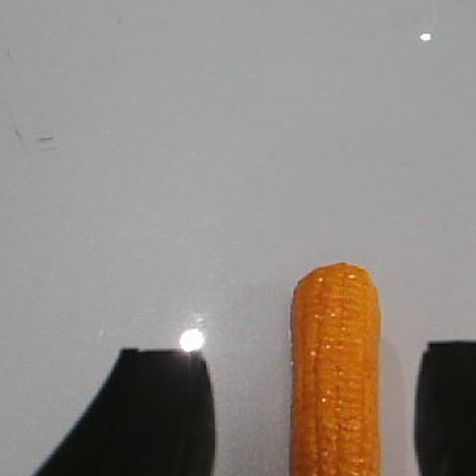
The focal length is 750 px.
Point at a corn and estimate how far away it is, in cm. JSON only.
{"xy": [335, 452], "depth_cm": 30.6}
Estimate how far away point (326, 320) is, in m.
0.35
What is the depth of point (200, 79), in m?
0.54
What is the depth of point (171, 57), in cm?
56.3
